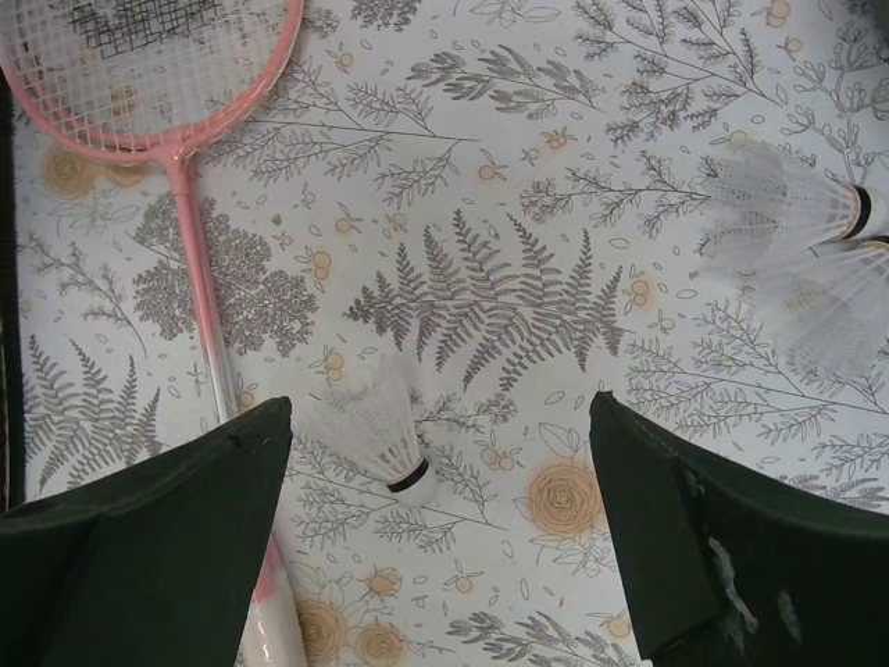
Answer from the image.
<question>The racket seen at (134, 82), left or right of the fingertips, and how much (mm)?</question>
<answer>Left by 192 millimetres.</answer>
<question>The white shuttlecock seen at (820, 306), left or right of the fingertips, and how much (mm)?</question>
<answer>Right by 197 millimetres.</answer>
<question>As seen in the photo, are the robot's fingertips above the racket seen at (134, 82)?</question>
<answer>No.</answer>
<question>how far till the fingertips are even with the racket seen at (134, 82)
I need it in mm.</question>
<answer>255 millimetres.</answer>
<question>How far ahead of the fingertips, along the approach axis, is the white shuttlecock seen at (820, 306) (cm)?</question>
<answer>11.5 centimetres.</answer>
